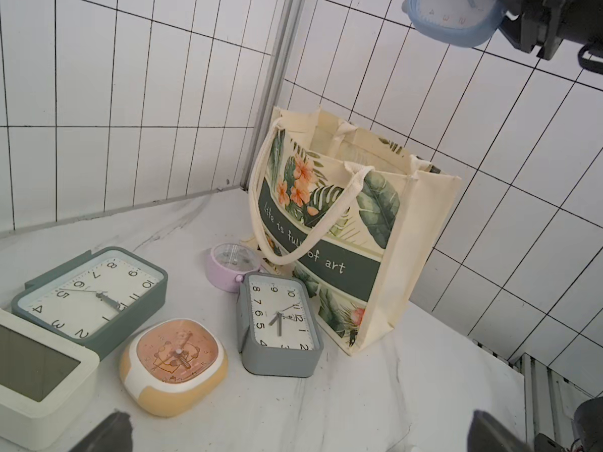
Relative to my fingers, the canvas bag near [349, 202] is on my right.
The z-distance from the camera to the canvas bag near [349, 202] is 425 millimetres.
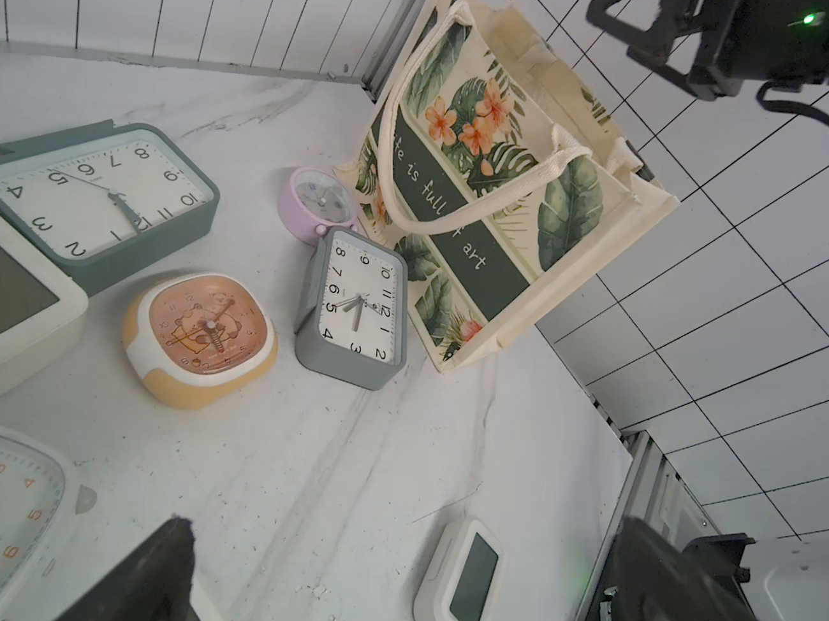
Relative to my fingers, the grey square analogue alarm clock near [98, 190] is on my left.
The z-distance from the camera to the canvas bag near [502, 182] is 388 millimetres.
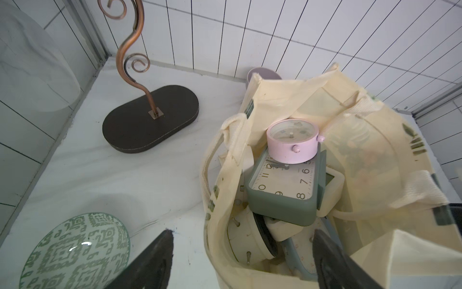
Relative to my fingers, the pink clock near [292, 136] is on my right.
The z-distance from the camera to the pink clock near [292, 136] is 250 millimetres.
